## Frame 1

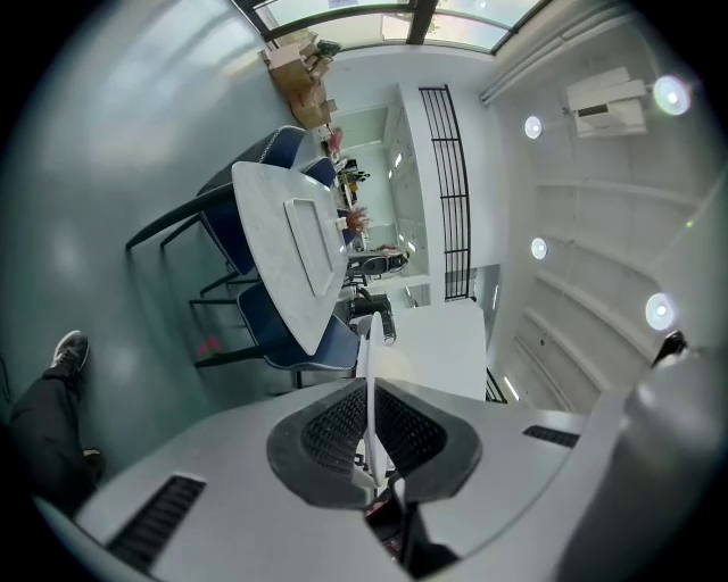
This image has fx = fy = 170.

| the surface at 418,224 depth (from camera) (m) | 4.7 |
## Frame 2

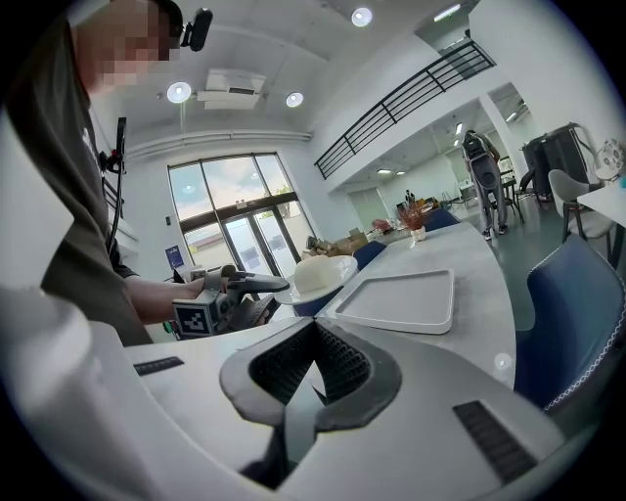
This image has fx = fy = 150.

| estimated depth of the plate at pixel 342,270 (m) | 0.2 |
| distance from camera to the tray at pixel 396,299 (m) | 0.4 |
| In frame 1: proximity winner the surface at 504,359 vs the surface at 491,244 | surface at 491,244 |
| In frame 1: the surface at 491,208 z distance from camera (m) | 3.8 |
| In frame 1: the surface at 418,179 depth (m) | 3.8 |
